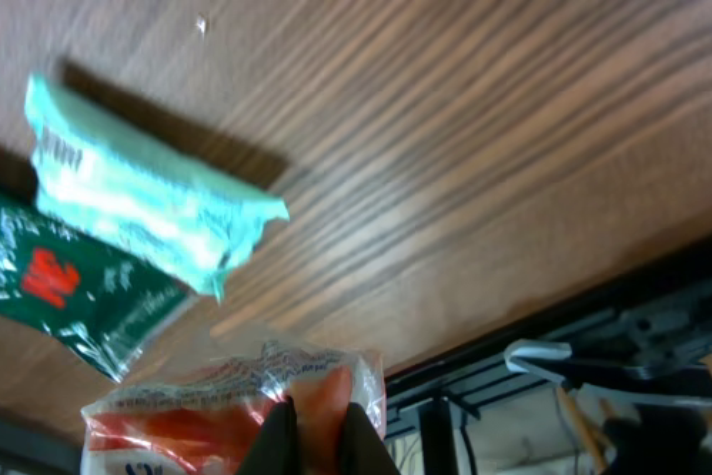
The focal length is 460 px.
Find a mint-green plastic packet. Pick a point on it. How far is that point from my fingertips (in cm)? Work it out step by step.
Where the fingertips would meet: pixel (318, 425), depth: about 9.5 cm
Mint-green plastic packet: pixel (126, 190), depth: about 22.4 cm
Ahead = object depth - fingertip depth = 22.4 - 9.5 = 12.9 cm
Right of the fingertips: about -9.4 cm
Down from the fingertips: about -6.6 cm
Straight-line distance = sqrt(ahead^2 + right^2 + down^2) = sqrt(12.9^2 + (-9.4)^2 + (-6.6)^2) = 17.3 cm
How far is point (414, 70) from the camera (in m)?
0.199
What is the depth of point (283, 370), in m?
0.093
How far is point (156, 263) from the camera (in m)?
0.259
